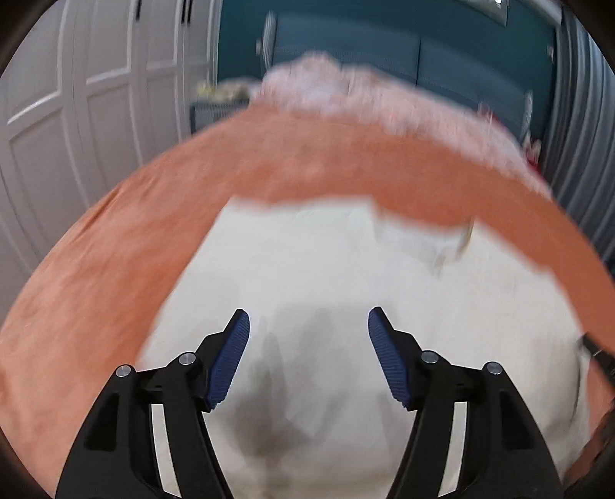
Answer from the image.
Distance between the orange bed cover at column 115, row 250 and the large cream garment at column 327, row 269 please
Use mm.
~257 mm

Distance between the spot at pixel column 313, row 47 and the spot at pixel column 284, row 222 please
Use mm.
~1361 mm

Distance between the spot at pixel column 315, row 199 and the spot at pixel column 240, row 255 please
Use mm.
~178 mm

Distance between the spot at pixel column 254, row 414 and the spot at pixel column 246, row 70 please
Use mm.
~1760 mm

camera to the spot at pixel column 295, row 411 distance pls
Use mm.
~127 mm

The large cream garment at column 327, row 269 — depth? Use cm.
~22.0 cm

